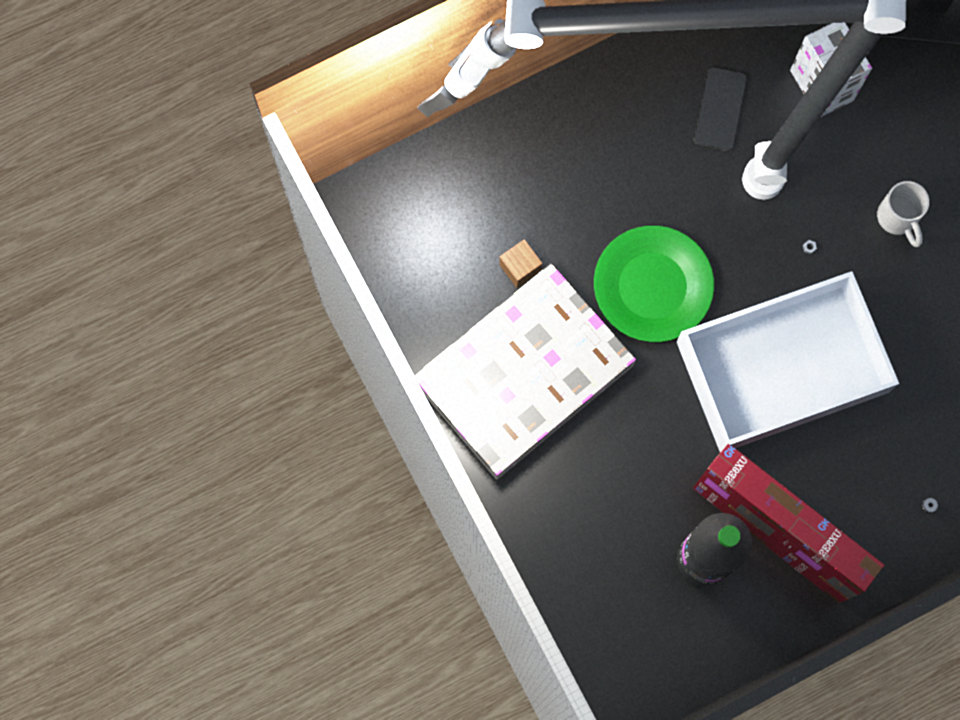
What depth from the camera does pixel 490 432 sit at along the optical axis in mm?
2996

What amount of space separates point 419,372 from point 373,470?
0.860 m

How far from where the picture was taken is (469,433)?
2.996 meters

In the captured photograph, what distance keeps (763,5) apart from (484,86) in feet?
2.487

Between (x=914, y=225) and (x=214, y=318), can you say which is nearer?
(x=914, y=225)

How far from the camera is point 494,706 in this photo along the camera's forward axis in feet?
12.267

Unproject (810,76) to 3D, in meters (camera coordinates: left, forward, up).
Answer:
(-0.556, 3.108, 0.477)

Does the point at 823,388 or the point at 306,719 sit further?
the point at 306,719

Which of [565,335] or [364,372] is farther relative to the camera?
[364,372]

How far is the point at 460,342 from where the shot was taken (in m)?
3.029

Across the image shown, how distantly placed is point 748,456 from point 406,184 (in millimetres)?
736

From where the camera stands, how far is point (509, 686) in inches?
147.54

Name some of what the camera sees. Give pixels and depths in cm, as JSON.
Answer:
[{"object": "mug", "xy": [904, 210], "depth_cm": 313.0}, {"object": "phone", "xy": [720, 109], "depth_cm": 316.4}]

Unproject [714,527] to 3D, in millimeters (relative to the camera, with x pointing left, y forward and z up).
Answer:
(-349, 2746, -249)

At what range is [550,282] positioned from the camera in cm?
305.1

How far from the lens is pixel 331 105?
285.1 centimetres

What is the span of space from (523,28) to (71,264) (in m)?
1.669

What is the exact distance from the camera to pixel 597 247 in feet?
10.232
